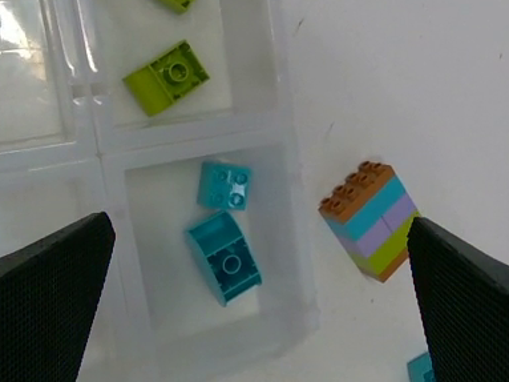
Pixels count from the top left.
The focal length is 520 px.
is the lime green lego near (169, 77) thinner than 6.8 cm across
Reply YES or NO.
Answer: YES.
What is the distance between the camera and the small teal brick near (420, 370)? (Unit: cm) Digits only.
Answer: 48.5
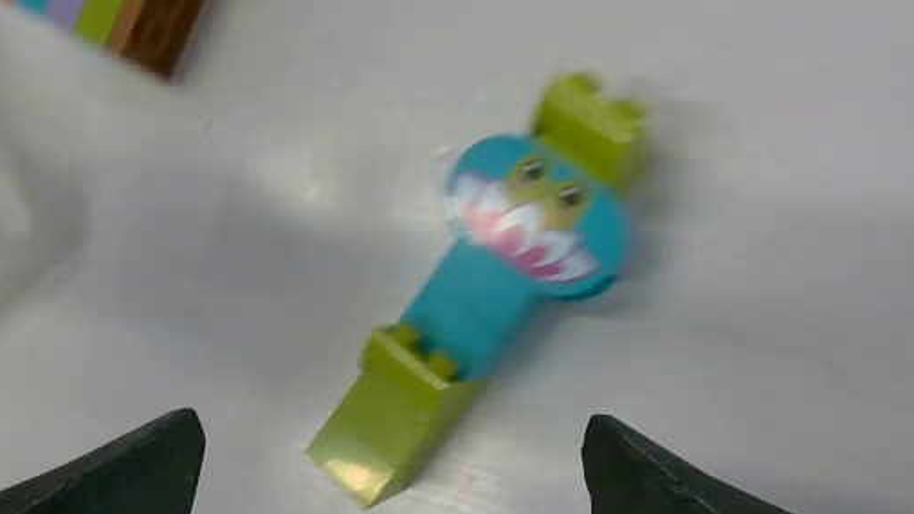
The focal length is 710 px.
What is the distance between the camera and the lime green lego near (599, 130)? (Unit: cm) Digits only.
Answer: 21.1
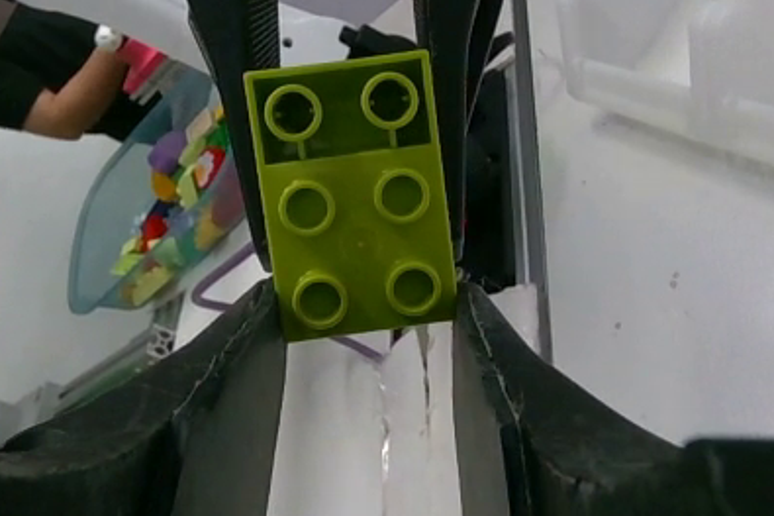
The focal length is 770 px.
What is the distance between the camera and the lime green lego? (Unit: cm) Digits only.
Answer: 12.9
